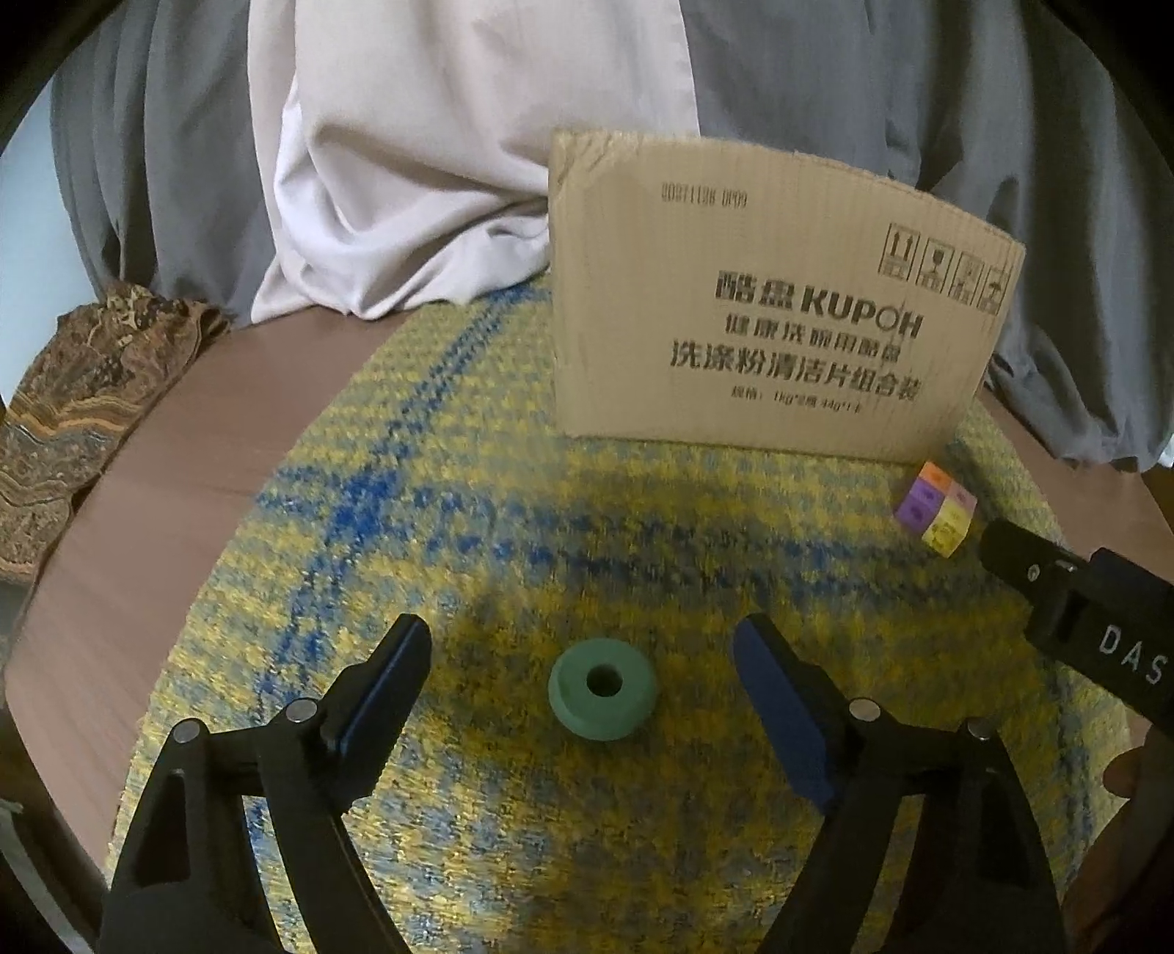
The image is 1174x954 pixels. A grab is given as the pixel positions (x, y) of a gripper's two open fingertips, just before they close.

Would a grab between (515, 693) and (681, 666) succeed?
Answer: Yes

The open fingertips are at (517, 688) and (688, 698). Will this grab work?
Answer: Yes

